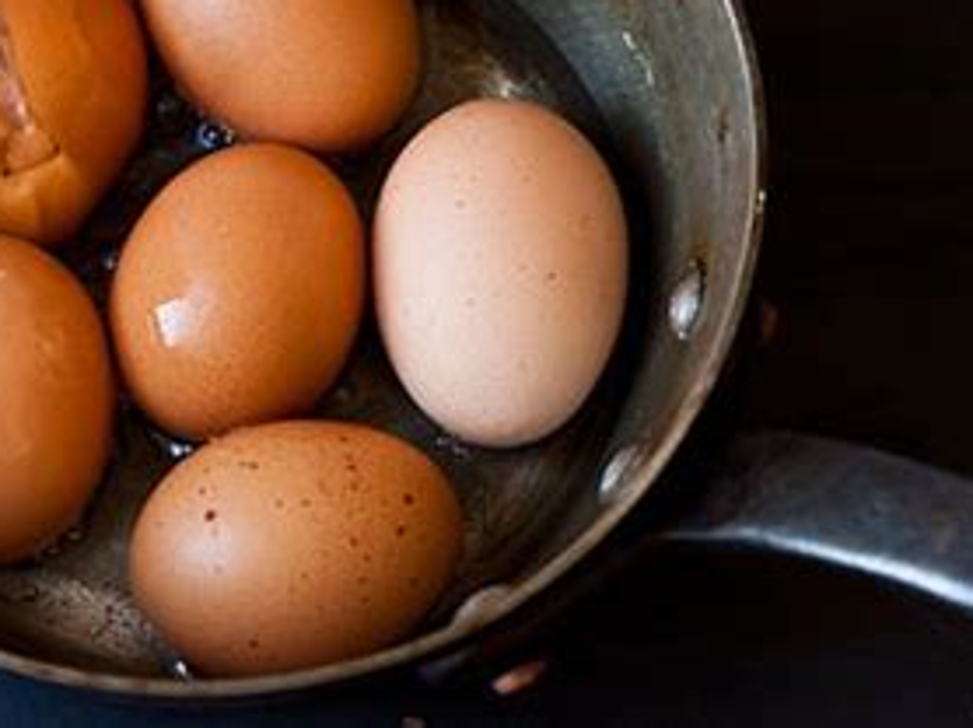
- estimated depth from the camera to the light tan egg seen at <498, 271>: 52.1 cm
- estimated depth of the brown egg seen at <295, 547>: 49.8 cm
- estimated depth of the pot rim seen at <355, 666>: 46.1 cm
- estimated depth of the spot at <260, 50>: 55.1 cm
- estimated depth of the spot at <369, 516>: 50.3 cm
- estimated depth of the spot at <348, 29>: 55.2 cm
